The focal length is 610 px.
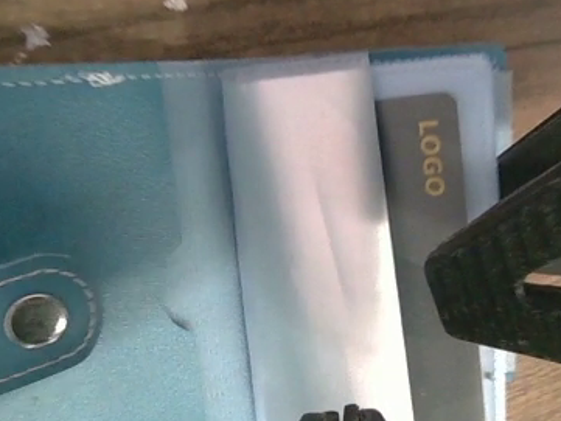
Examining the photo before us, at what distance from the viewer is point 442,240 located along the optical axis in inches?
4.87

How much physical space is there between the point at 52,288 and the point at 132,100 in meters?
0.04

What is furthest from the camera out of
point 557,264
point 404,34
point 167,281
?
point 404,34

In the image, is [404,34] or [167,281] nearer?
[167,281]

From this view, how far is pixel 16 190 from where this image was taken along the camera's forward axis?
0.408 feet

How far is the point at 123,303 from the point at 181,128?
0.136 ft

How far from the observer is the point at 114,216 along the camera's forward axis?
0.443 feet

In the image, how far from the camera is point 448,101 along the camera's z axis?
0.12m

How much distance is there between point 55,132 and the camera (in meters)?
0.13

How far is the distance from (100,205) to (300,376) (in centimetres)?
6.0

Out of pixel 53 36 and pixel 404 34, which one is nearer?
pixel 53 36

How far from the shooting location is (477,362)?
0.410 ft

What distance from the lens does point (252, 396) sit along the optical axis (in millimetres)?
160

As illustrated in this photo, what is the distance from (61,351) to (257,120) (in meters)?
0.06

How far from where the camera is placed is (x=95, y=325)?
116 mm

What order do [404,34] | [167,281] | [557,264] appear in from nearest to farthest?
1. [557,264]
2. [167,281]
3. [404,34]

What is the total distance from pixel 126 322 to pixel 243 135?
0.162ft

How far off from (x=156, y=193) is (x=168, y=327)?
0.03 m

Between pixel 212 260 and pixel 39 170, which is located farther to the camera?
pixel 212 260

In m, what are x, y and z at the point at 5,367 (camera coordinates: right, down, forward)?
(-0.049, 0.028, 0.112)

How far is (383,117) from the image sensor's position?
125 mm

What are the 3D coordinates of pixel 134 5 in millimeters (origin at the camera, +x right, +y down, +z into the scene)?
(-34, -48, 148)

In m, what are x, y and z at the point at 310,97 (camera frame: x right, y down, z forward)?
(0.006, -0.024, 0.127)
